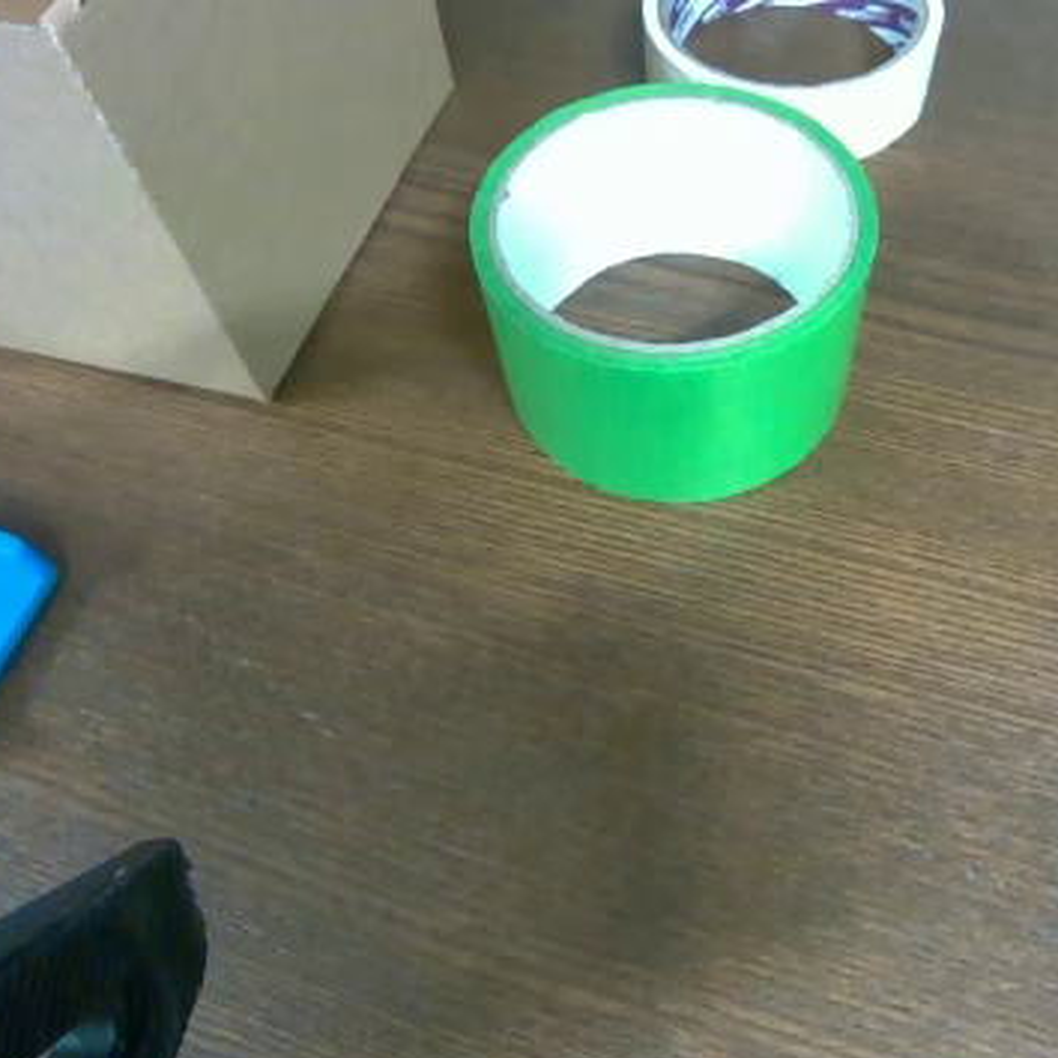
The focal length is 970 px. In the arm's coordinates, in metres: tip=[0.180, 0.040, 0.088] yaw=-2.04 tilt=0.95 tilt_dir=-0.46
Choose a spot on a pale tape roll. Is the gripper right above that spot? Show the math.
Pale tape roll: at (868, 106)
Where the gripper would land: (677, 989)
Gap right in the image ≈ 0.054 m
Gap up in the image ≈ 0.232 m
Image right, in the arm's axes = (cos(yaw), sin(yaw)) = (cos(-2.04), sin(-2.04)) = (-0.452, -0.892)
Image up, in the arm's axes = (-sin(yaw), cos(yaw)) = (0.892, -0.452)
Move = gap right · image right + gap up · image up = 0.054 · (-0.452, -0.892) + 0.232 · (0.892, -0.452) = (0.183, -0.153) m
Goal = tip + move = (0.180, 0.040) + (0.183, -0.153) = (0.363, -0.113) m
Length of the move = √(0.183² + (-0.153)²) = 0.239 m
Lined up (within 0.02 m)? 0.239 ≥ 0.02, so no
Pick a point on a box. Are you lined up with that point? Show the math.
Box: at (76, 180)
Where the gripper would land: (677, 989)
Gap right in the image ≈ -0.123 m
Gap up in the image ≈ 0.143 m
Image right, in the arm's axes = (cos(yaw), sin(yaw)) = (cos(-2.04), sin(-2.04)) = (-0.452, -0.892)
Image up, in the arm's axes = (-sin(yaw), cos(yaw)) = (0.892, -0.452)
Move = gap right · image right + gap up · image up = -0.123 · (-0.452, -0.892) + 0.143 · (0.892, -0.452) = (0.183, 0.045) m
Goal = tip + move = (0.180, 0.040) + (0.183, 0.045) = (0.363, 0.085) m
Length of the move = √(0.183² + 0.045²) = 0.188 m
Lined up (within 0.02 m)? 0.188 ≥ 0.02, so no
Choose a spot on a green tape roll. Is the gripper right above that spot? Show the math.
Green tape roll: at (667, 168)
Where the gripper would land: (677, 989)
Gap right in the image ≈ -0.003 m
Gap up in the image ≈ 0.189 m
Image right, in the arm's axes = (cos(yaw), sin(yaw)) = (cos(-2.04), sin(-2.04)) = (-0.452, -0.892)
Image up, in the arm's axes = (-sin(yaw), cos(yaw)) = (0.892, -0.452)
Move = gap right · image right + gap up · image up = -0.003 · (-0.452, -0.892) + 0.189 · (0.892, -0.452) = (0.170, -0.083) m
Goal = tip + move = (0.180, 0.040) + (0.170, -0.083) = (0.350, -0.043) m
Length of the move = √(0.170² + (-0.083)²) = 0.189 m
Lined up (within 0.02 m)? 0.189 ≥ 0.02, so no
